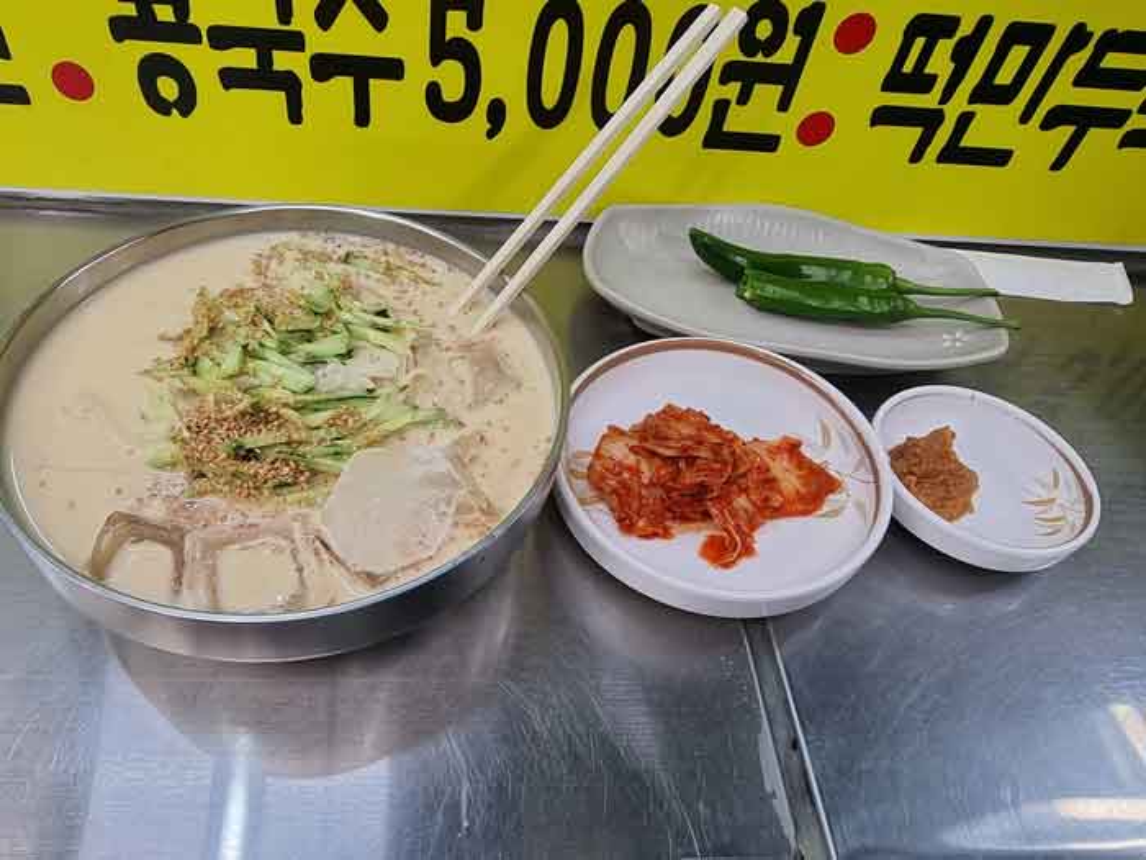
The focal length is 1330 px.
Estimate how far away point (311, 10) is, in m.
0.540
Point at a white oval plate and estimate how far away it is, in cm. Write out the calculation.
Location: (711, 302)
Endpoints: (586, 249), (1006, 331)
Span in pixels = √((1006 − 586)² + (331 − 249)²) = 428 px
Actual span ≈ 19.5 cm
Distance = focal length × actual span ÷ span in pixels = 1330 × 19.5 ÷ 428 = 60.6 cm
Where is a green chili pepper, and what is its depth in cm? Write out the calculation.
Location: (812, 267)
Endpoints: (694, 248), (996, 294)
Span in pixels = √((996 − 694)² + (294 − 248)²) = 305 px
Actual span ≈ 13.8 cm
Distance = focal length × actual span ÷ span in pixels = 1330 × 13.8 ÷ 305 = 60.2 cm
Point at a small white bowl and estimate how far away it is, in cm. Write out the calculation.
Location: (747, 413)
Endpoints: (573, 393), (875, 547)
Span in pixels = √((875 − 573)² + (547 − 393)²) = 339 px
Actual span ≈ 13.5 cm
Distance = focal length × actual span ÷ span in pixels = 1330 × 13.5 ÷ 339 = 53.0 cm
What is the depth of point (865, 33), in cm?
57.1
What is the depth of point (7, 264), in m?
0.576
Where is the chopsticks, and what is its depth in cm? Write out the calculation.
Location: (609, 166)
Endpoints: (472, 336), (734, 9)
Span in pixels = √((734 − 472)² + (336 − 9)²) = 419 px
Actual span ≈ 15.7 cm
Distance = focal length × actual span ÷ span in pixels = 1330 × 15.7 ÷ 419 = 49.8 cm
